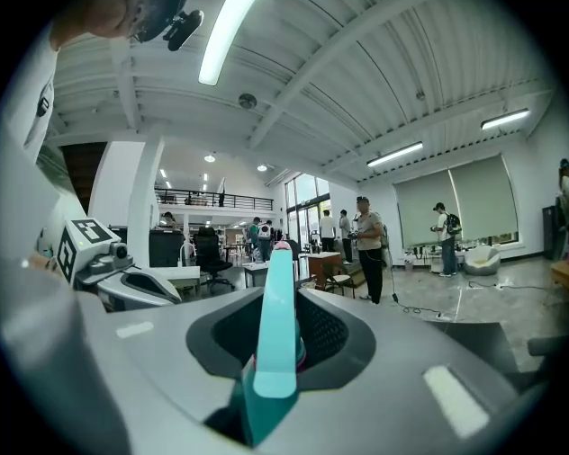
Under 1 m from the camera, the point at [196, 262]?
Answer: No.
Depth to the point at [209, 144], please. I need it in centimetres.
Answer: Roughly 184.5 cm.
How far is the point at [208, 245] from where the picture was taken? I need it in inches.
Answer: That's 96.8 in.
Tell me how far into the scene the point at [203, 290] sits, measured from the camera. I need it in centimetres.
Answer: It's about 208.5 cm away.
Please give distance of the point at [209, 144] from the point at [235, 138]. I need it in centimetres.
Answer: About 47.4 cm apart.
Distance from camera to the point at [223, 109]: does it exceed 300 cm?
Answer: No.
